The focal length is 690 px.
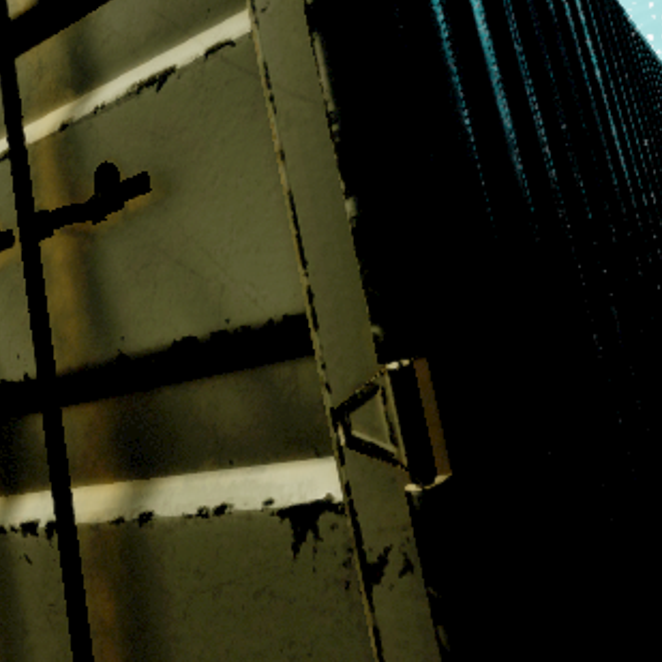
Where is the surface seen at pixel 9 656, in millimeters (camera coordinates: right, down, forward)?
(-594, 590, 1516)

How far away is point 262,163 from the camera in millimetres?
1036

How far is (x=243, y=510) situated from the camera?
113cm

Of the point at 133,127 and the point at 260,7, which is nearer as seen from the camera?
the point at 260,7

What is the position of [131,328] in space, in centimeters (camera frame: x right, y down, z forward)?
(-34, -2, 124)

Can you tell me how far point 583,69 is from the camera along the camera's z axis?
2.44 meters

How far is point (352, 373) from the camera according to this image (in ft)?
3.19

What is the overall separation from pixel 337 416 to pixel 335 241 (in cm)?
24

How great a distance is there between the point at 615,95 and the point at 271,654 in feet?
9.00

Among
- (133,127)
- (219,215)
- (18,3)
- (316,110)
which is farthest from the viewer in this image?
(18,3)

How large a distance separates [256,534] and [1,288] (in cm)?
74

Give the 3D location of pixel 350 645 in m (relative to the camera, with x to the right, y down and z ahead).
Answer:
(0.03, 0.42, 1.04)

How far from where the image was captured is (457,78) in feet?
4.39

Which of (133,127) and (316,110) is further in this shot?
(133,127)

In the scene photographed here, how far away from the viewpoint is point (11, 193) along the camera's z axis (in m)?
1.40

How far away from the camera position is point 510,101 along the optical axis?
170 centimetres

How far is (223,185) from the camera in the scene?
1086mm

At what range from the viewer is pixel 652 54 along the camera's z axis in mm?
4732

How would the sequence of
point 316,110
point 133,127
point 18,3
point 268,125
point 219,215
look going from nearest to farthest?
point 316,110 → point 268,125 → point 219,215 → point 133,127 → point 18,3

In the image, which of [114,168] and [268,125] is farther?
[114,168]

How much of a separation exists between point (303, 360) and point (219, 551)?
33 centimetres

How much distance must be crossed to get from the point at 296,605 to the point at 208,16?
3.04 ft

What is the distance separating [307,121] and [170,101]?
0.99ft
